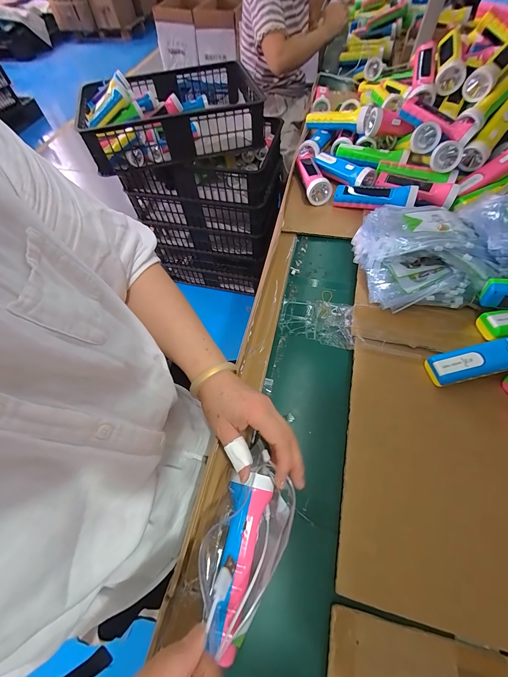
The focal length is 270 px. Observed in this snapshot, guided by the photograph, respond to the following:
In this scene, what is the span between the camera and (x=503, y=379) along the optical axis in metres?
0.373

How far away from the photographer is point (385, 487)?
1.070ft

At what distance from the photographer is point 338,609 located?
277mm

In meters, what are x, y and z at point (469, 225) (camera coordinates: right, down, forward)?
(0.354, -0.186, 0.438)

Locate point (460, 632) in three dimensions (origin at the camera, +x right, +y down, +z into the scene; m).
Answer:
(0.205, 0.293, 0.265)

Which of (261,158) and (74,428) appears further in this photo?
(261,158)

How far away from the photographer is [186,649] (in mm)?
172

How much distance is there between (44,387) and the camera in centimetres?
19.2

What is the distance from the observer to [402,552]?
29.7 cm

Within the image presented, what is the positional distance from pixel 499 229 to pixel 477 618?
1.631ft

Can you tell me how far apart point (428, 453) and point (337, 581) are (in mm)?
185

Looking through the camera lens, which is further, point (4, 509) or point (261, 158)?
point (261, 158)

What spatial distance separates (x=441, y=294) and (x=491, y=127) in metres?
0.366

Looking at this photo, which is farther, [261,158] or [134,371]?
[261,158]

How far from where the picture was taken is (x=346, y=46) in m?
1.117

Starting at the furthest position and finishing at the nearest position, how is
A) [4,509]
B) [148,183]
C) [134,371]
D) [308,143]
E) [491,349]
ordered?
[148,183] > [308,143] > [491,349] > [134,371] > [4,509]

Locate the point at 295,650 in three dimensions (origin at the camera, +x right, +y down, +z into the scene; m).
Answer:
(0.042, 0.319, 0.271)

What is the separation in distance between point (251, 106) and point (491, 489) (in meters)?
1.111

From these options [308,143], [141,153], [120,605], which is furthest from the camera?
[141,153]

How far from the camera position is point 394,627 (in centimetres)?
26.8

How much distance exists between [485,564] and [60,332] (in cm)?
48.3

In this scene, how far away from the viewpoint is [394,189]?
21.57 inches

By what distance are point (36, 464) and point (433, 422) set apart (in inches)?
16.86
